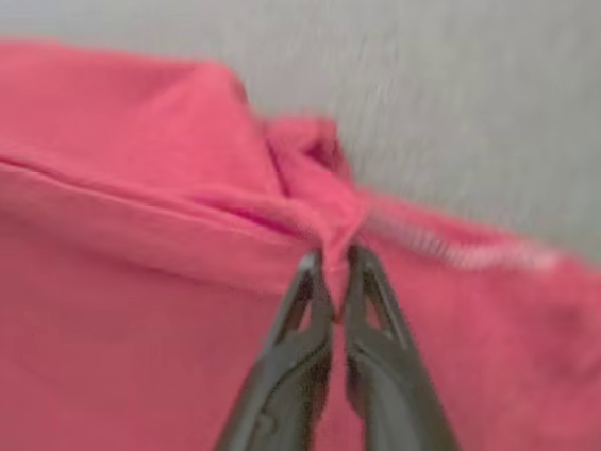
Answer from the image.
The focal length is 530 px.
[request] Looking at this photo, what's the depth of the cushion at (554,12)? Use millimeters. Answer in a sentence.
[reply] It's about 208 millimetres away.
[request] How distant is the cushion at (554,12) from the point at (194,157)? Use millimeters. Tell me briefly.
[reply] About 158 millimetres.
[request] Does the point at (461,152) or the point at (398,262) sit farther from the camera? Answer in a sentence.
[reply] The point at (461,152) is the farther one.
